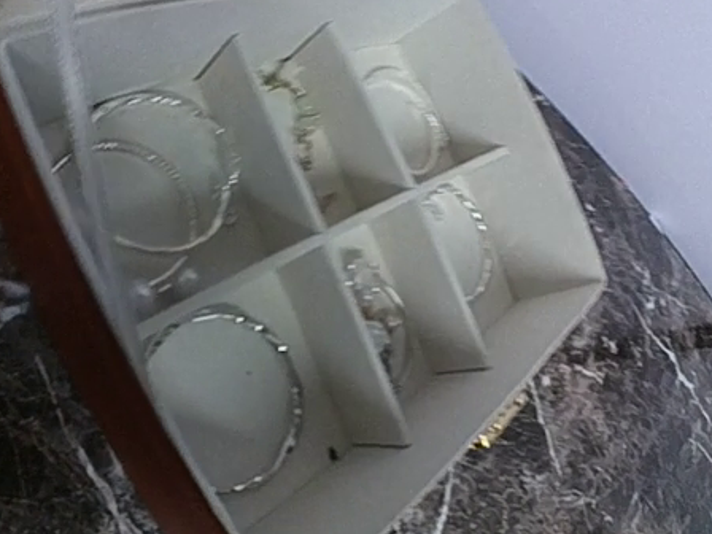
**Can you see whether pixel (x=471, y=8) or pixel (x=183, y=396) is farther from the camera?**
Pixel (x=471, y=8)

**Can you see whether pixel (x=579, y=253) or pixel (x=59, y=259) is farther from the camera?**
Pixel (x=579, y=253)

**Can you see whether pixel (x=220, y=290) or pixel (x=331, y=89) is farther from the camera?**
Pixel (x=331, y=89)

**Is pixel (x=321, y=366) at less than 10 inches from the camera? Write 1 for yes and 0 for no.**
1

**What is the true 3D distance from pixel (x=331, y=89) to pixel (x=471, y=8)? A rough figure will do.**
4 inches

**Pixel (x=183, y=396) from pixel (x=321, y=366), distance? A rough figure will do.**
2 inches

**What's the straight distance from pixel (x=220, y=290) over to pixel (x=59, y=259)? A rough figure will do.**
2 inches

